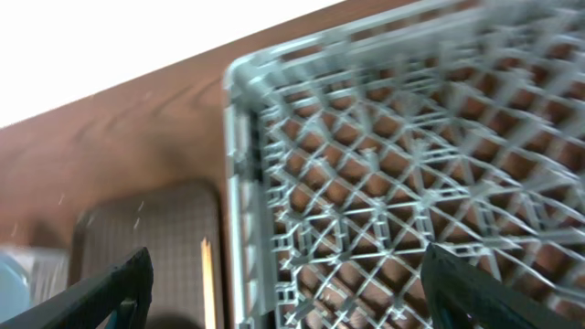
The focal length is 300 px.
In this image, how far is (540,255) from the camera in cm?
31.8

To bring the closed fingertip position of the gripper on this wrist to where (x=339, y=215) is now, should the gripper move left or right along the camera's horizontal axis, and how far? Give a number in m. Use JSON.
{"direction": "right", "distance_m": 0.065}

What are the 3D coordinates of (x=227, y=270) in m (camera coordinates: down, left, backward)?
(0.157, 0.091, -0.431)

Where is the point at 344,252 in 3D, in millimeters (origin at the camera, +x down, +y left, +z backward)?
(113, -69, -373)

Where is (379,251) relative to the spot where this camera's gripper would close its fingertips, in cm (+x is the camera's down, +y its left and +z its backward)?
(7.4, -11.1, -26.8)

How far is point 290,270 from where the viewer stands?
0.40m

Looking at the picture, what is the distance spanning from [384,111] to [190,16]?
34.0 centimetres

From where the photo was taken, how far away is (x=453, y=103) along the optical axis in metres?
0.37

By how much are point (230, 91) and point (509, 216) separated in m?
0.36

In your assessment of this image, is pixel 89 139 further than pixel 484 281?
Yes

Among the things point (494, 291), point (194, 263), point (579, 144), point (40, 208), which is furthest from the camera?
point (40, 208)

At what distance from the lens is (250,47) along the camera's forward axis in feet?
1.73

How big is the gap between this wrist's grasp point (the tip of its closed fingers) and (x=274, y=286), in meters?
0.32

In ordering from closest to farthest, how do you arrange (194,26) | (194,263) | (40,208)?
1. (194,263)
2. (194,26)
3. (40,208)

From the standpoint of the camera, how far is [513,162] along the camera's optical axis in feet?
1.13

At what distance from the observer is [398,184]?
1.224 feet

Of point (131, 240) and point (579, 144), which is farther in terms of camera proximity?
point (131, 240)

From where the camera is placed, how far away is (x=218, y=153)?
492 mm

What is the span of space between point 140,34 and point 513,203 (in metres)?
0.59

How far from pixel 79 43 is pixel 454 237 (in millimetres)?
641

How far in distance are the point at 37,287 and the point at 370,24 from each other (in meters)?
0.63

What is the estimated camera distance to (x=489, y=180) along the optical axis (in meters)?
0.34

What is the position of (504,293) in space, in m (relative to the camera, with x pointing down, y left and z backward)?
(0.028, -0.047, -0.064)

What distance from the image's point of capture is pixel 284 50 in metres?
0.39

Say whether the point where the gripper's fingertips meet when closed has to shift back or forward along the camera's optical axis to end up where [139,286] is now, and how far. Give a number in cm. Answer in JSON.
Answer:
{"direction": "back", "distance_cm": 1.8}

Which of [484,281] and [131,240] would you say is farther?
[131,240]

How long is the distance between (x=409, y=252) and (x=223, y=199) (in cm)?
27.6
